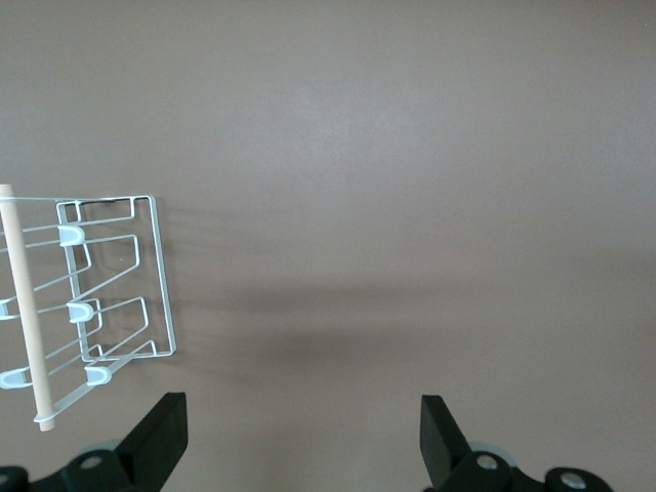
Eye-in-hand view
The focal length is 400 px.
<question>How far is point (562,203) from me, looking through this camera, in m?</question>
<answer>0.540 meters.</answer>
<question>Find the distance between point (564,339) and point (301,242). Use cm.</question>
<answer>40.1 centimeters.</answer>
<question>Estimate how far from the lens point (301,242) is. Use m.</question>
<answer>0.554 meters.</answer>
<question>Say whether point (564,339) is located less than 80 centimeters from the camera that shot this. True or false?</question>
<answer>True.</answer>
